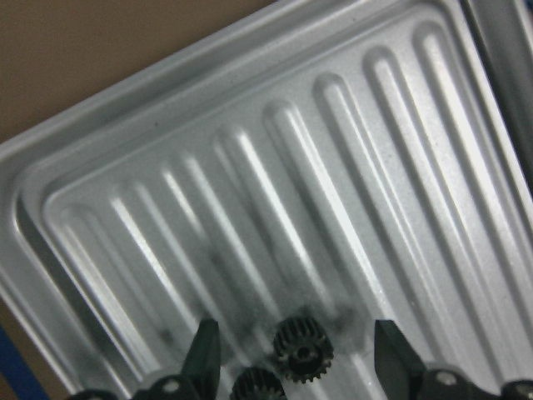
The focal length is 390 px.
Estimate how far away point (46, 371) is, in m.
0.149
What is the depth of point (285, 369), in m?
0.149
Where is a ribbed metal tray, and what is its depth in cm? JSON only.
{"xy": [313, 162], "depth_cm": 14.5}
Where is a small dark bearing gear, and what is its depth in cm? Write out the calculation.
Location: (302, 345)
Edge pixels: (296, 317), (310, 380)
Size in pixels = sqrt((310 - 296)**2 + (380 - 317)**2) = 65 px
True size ~ 2.4 cm
Depth = focal length * true size / size in pixels = 390 * 2.4 / 65 = 14.4 cm
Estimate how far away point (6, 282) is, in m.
0.131
